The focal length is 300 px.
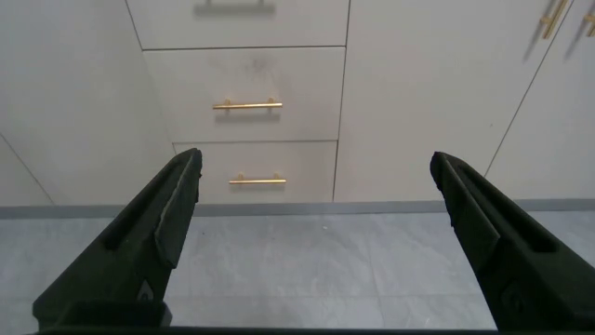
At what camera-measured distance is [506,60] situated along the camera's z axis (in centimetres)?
66.0

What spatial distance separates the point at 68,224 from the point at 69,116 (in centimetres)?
49.6

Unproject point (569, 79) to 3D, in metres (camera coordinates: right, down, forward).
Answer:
(0.631, -0.202, 0.693)

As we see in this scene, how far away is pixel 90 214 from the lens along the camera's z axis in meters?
1.02

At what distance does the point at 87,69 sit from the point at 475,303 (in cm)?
106.6

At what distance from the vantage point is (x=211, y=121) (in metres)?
0.72

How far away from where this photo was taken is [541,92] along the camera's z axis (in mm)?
723

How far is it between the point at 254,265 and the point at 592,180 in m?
1.07

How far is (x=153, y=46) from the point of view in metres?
0.60

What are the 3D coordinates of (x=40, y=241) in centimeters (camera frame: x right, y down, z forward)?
(-81.6, 23.8, 97.0)

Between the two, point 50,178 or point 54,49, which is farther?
point 50,178

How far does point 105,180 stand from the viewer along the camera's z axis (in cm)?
85.8

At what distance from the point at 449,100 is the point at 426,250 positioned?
439 mm

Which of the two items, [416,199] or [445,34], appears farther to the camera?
[416,199]

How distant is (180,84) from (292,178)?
376mm

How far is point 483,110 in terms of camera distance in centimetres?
74.6

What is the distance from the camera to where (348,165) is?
0.83 m

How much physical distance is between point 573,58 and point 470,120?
0.23 metres

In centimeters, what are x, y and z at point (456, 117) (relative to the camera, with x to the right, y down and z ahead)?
(40.3, -12.4, 75.5)

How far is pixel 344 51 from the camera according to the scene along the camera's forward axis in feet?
2.06

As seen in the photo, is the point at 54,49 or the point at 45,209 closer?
the point at 54,49
